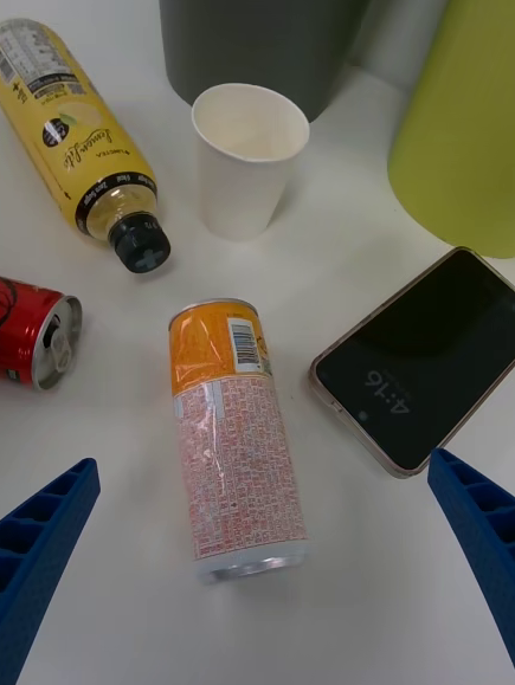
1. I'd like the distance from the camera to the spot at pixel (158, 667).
0.210 metres.
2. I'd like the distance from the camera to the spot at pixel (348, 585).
0.239 metres.
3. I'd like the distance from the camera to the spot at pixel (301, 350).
0.301 metres.
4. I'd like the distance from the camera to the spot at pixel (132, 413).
0.263 metres.
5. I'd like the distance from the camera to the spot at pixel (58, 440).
0.249 metres.
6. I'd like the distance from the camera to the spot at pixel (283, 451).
0.221 metres.
